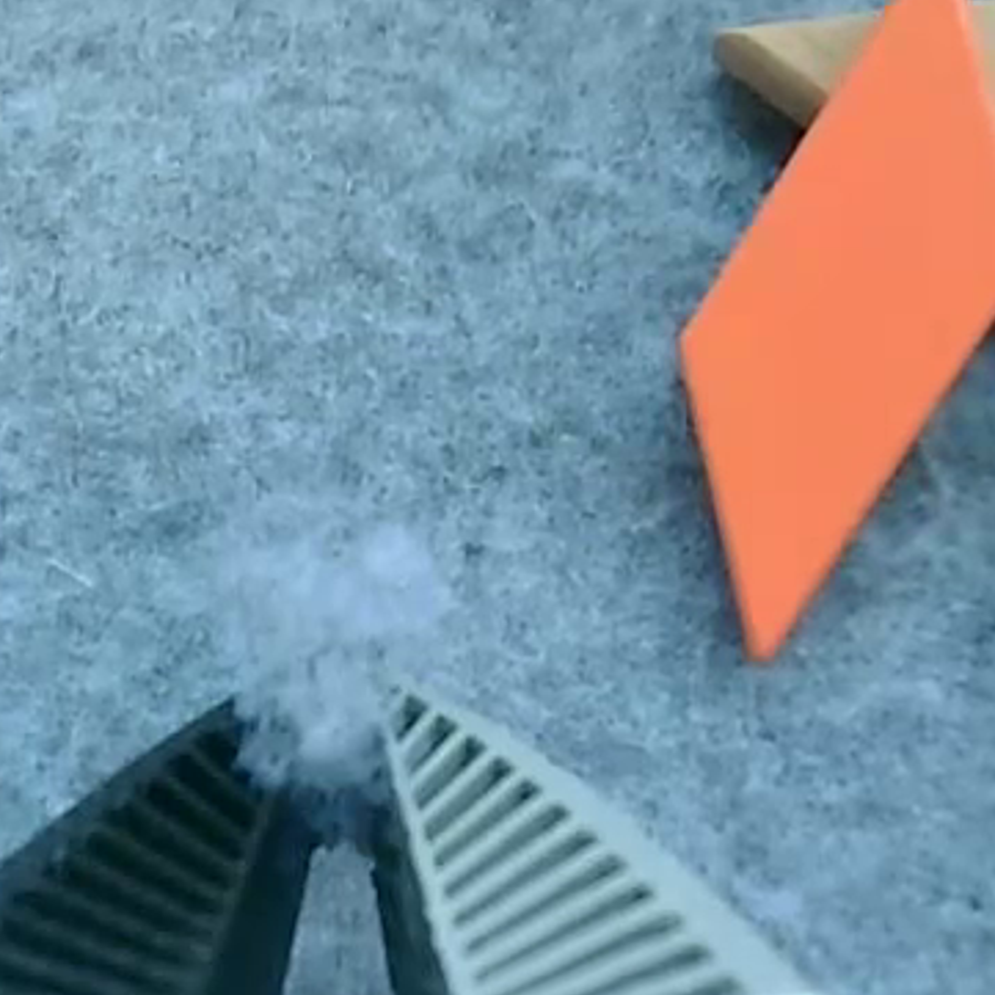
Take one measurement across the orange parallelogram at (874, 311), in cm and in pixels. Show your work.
Actual size ~ 2.3 cm
Edge pixels: (751, 229), (960, 368)
Apparent size = sqrt((960 - 751)**2 + (368 - 229)**2) = 251 px
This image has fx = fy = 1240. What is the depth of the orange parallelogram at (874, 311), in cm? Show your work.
Distance = focal length * actual size / apparent size = 1240 * 2.3 / 251 = 11.4 cm
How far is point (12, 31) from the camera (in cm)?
14.2
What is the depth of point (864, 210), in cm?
11.6
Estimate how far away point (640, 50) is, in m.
0.136
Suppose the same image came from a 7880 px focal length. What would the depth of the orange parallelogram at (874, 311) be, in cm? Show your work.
Distance = focal length * actual size / apparent size = 7880 * 2.3 / 251 = 72.2 cm
